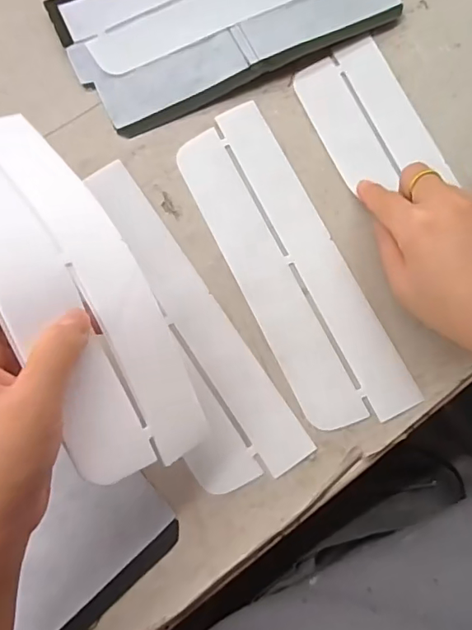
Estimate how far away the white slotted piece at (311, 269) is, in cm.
32.3
